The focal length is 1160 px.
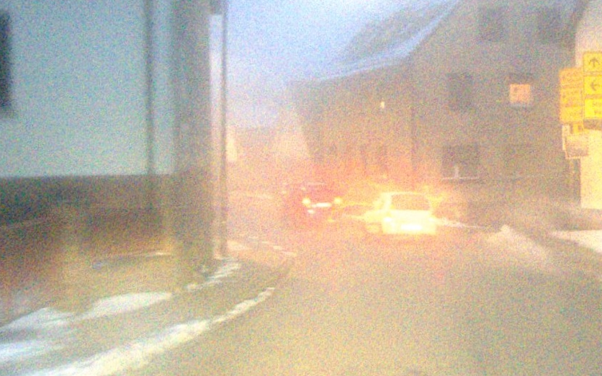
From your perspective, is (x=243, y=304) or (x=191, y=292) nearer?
(x=243, y=304)

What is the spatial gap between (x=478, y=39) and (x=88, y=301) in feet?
127

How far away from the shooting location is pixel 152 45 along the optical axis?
15.5 m

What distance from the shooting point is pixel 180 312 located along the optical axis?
13.7 metres

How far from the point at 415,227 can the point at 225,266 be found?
11746 millimetres

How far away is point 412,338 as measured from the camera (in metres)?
11.9

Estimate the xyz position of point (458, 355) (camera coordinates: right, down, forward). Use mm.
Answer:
(1495, 1520, 10996)

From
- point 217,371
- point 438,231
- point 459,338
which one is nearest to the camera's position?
point 217,371

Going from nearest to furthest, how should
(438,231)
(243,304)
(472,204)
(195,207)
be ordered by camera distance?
(243,304) → (195,207) → (438,231) → (472,204)

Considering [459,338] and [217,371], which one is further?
[459,338]

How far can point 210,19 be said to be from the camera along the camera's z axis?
24106 mm

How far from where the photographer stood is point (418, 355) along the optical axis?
1082cm

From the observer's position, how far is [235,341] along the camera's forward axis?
37.8 feet

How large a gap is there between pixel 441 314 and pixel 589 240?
16.0m

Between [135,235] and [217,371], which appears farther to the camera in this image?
[135,235]

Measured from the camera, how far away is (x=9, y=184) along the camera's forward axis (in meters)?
15.5

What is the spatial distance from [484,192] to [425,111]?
4.28 meters

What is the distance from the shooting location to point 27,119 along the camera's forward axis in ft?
50.9

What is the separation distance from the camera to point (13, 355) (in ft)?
33.5

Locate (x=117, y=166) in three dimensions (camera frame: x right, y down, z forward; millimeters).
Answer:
(-2411, -264, 15537)

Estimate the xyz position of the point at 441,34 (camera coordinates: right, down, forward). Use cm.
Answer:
(602, -627, 4973)

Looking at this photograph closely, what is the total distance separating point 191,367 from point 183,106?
755 centimetres

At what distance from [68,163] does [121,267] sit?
2.10 metres
